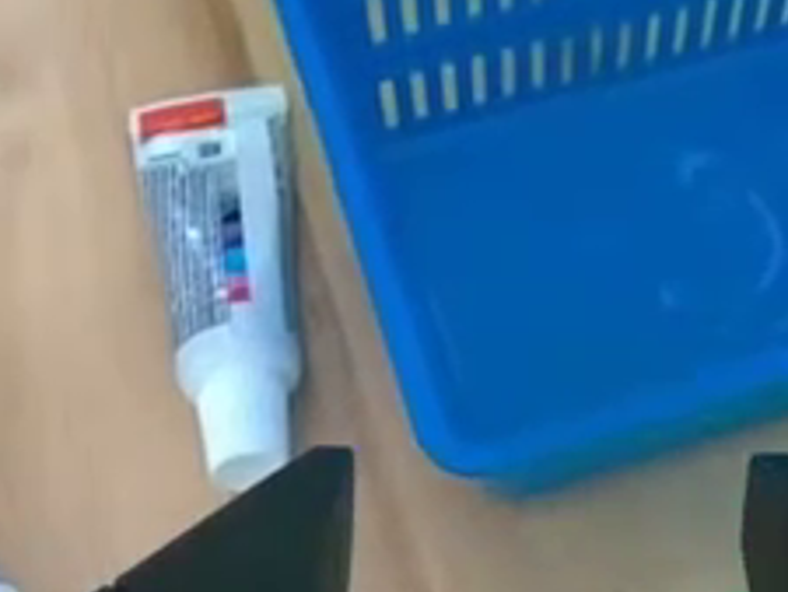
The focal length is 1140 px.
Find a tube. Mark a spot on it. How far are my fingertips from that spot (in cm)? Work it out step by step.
Where the fingertips would meet: pixel (575, 493), depth ≈ 10.9 cm
Tube: pixel (211, 148), depth ≈ 26.1 cm
Forward = object depth - fingertip depth = 26.1 - 10.9 = 15.2 cm
Right of the fingertips ≈ -6.9 cm
Down from the fingertips ≈ -5.3 cm
Total distance = sqrt(forward^2 + right^2 + down^2) = sqrt(15.2^2 + (-6.9)^2 + (-5.3)^2) = 17.5 cm
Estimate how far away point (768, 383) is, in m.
0.17
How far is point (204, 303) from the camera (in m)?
0.23
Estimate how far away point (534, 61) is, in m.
0.25
